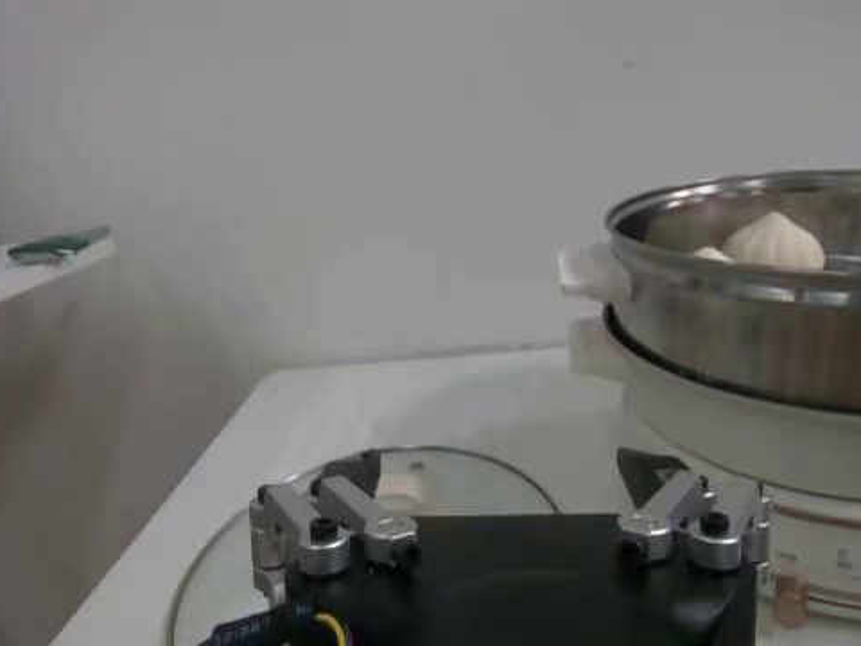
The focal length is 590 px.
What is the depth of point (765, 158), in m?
0.672
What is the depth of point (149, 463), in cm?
86.8
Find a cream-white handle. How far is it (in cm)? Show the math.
Position in the image: (594, 275)
Endpoints: (558, 272), (626, 272)
Apparent size = 626 − 558 = 68 px
True size ≈ 4.6 cm
Depth = focal length × true size / apparent size = 590 × 4.6 / 68 = 39.9 cm
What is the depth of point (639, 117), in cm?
66.5
